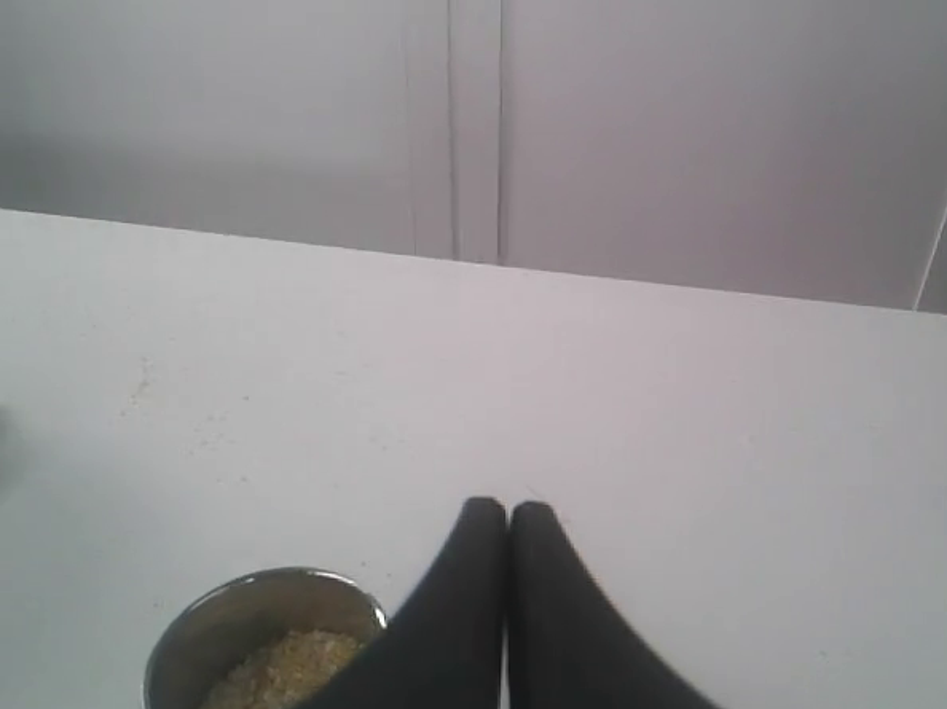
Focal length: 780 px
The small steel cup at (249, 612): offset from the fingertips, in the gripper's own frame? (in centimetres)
left 8.0 cm; down 9.5 cm; forward 10.6 cm
